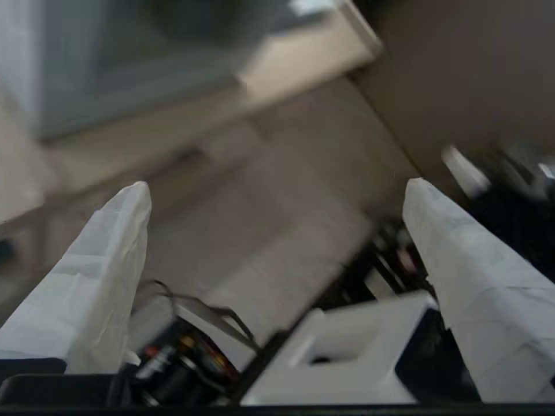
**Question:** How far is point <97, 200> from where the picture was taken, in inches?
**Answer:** 19.2in

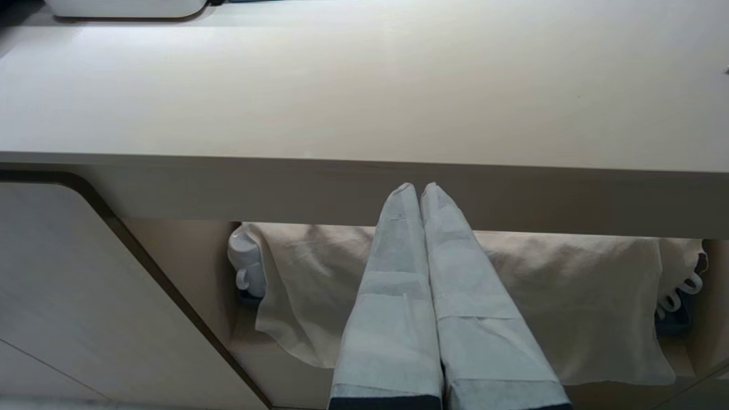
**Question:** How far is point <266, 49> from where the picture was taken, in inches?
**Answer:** 19.3in

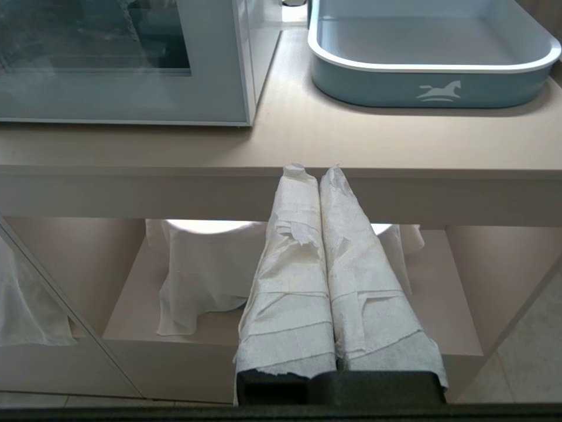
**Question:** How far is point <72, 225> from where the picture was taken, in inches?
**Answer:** 28.3in

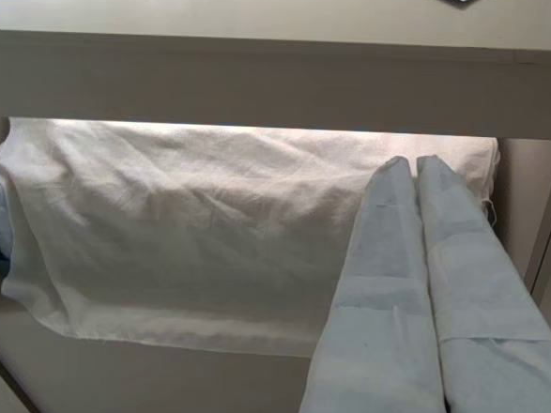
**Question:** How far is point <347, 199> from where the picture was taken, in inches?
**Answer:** 32.6in

